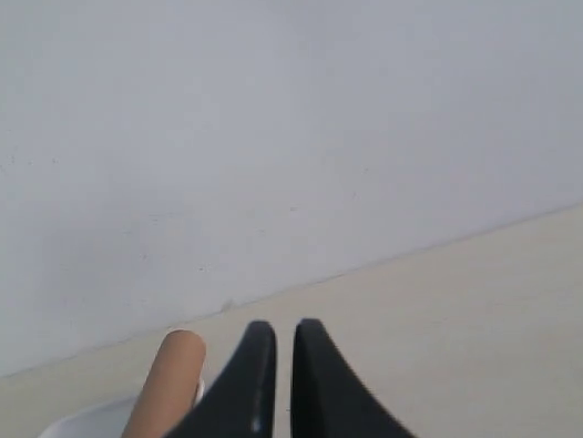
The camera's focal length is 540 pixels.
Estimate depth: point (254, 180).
684 millimetres
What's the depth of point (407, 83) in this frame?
631 millimetres
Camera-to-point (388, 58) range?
621 millimetres
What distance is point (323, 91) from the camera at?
638 millimetres
